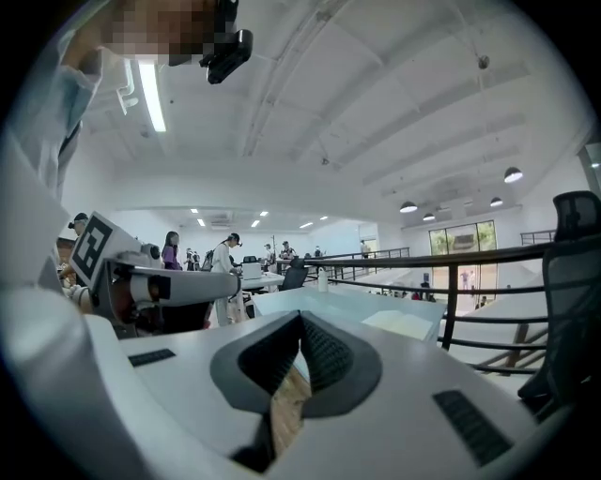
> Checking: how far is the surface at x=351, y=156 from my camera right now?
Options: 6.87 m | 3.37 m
3.37 m
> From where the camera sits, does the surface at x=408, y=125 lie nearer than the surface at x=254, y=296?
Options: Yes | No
No
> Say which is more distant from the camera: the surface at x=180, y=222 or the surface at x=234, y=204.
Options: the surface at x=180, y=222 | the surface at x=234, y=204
the surface at x=180, y=222
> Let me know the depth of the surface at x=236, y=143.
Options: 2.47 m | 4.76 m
2.47 m
